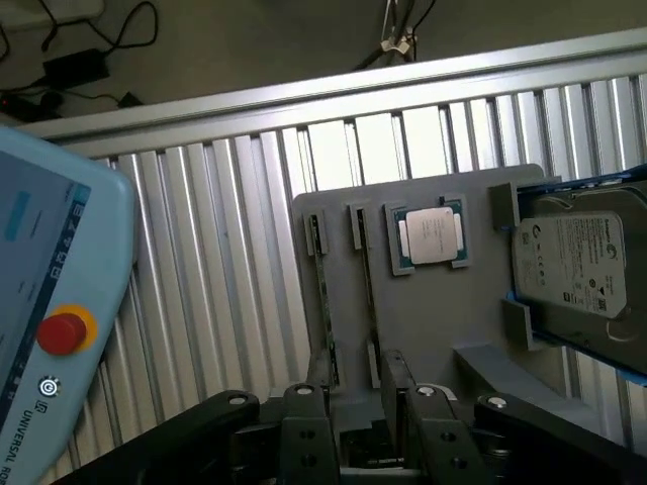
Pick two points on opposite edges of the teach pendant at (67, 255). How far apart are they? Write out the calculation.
Real span ≈ 22.8 cm
Edges: (67, 151), (67, 441)
Span in pixels = 441 − 151 = 290 px
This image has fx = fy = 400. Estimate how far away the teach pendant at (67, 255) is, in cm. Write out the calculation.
Depth = focal length × real span ÷ span in pixels = 400 × 22.8 ÷ 290 = 31.4 cm
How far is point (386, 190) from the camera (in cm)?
32.6
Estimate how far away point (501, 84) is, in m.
0.331
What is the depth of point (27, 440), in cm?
30.9
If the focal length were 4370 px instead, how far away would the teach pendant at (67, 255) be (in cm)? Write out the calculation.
Depth = focal length × real span ÷ span in pixels = 4370 × 22.8 ÷ 290 = 343.6 cm
